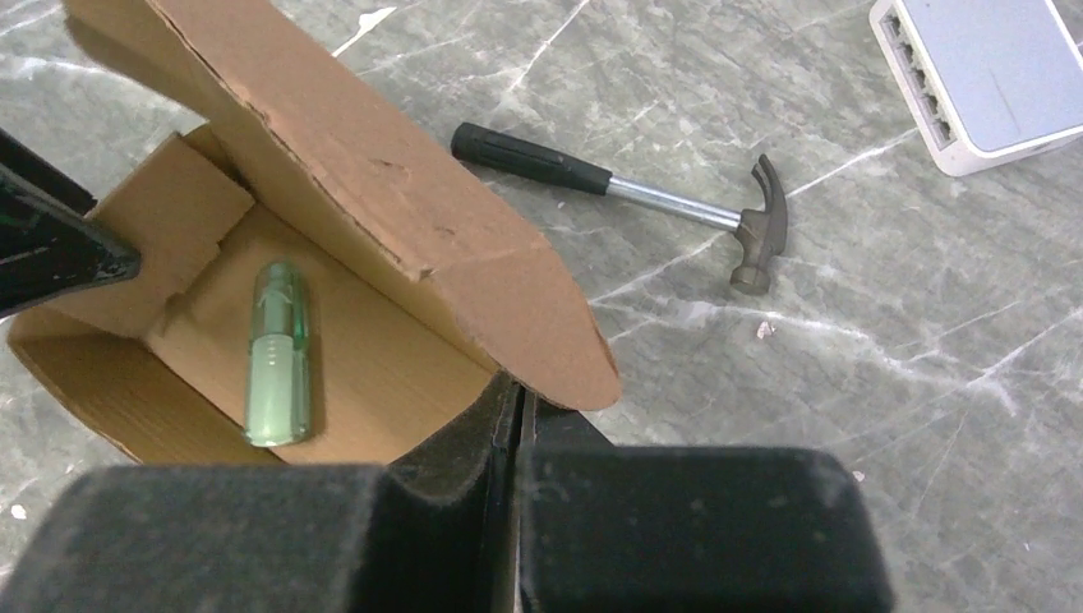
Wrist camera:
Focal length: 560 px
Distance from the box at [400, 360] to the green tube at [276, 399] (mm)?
55 mm
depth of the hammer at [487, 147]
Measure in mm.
271 mm
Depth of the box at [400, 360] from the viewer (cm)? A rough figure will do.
26 cm
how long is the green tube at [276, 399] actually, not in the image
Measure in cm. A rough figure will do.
9 cm
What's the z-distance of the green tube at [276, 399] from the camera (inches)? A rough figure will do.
10 in
